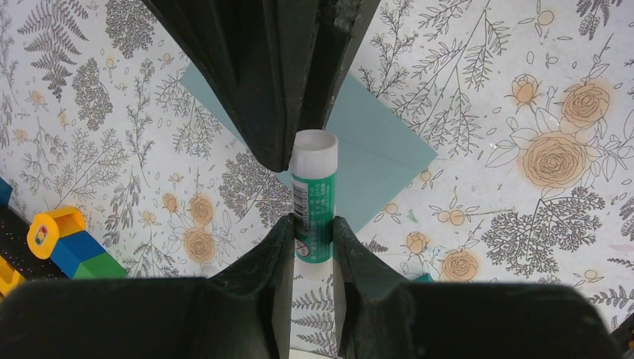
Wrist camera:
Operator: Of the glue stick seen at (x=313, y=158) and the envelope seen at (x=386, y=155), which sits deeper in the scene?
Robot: The envelope.
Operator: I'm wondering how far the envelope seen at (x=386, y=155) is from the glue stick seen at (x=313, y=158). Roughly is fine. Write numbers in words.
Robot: One hundred fifty-three millimetres.
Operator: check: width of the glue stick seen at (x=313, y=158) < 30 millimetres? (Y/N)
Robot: Y.
